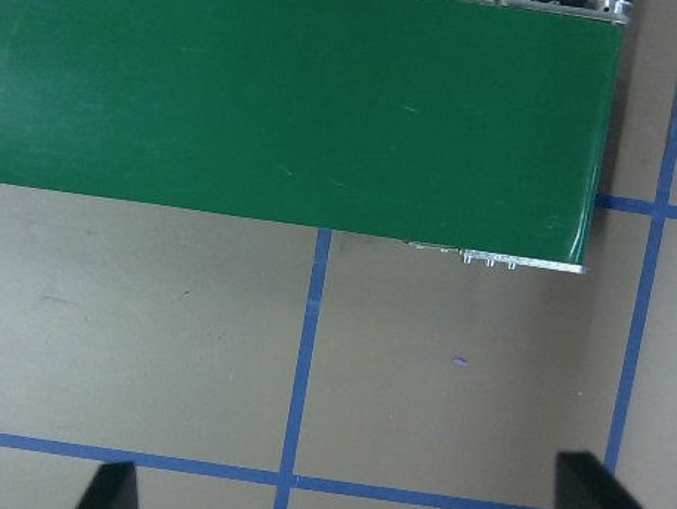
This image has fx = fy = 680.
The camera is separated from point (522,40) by 16.5in.
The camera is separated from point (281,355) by 20.0in.
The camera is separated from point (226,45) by 16.0in.
